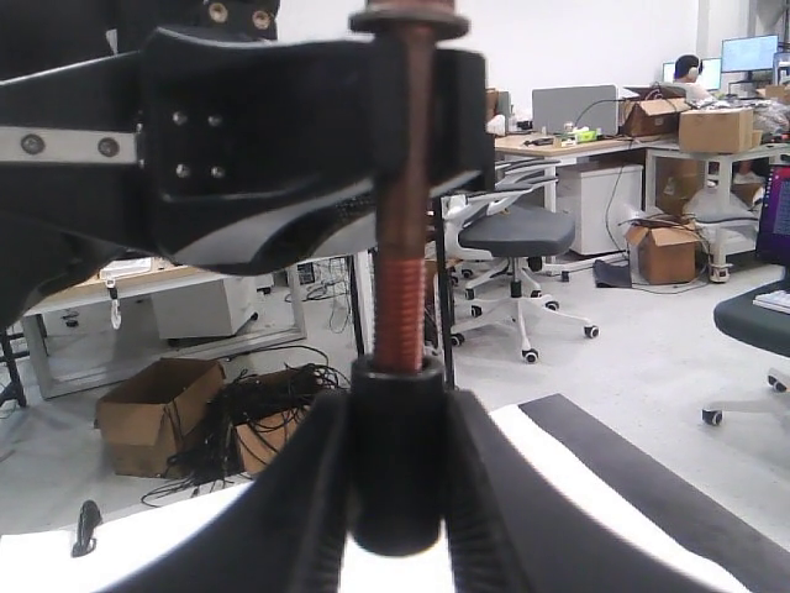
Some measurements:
Prompt: What's the distance to the bolt at [33, 145] from the camera position? Answer in centimetres. Tell me briefly.
Response: Approximately 13.0 cm.

Prompt: Compared to 72 cm, is the cardboard box at [149, 416] wider?
Response: No.

Prompt: what depth is the cardboard box at [149, 416] at
Answer in centimetres. Answer in a sentence.
Response: It's roughly 183.8 cm from the lens.

